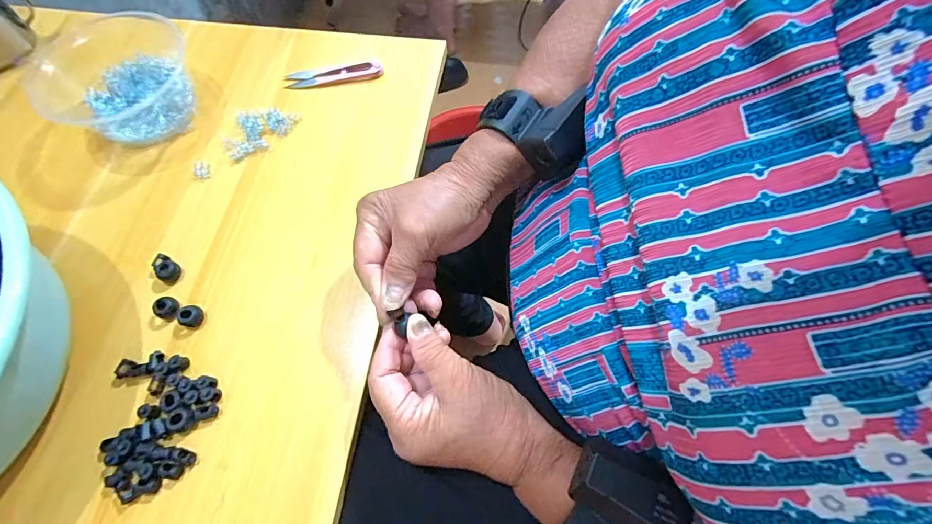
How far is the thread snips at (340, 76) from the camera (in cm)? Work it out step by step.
Opposite edges: (285, 86), (383, 70)
Physical size ≈ 10.4 cm
Apparent size = √((383 − 285)² + (86 − 70)²) = 99 px
Focal length ≈ 420 px
Depth = focal length × physical size / apparent size = 420 × 10.4 / 99 = 44.1 cm
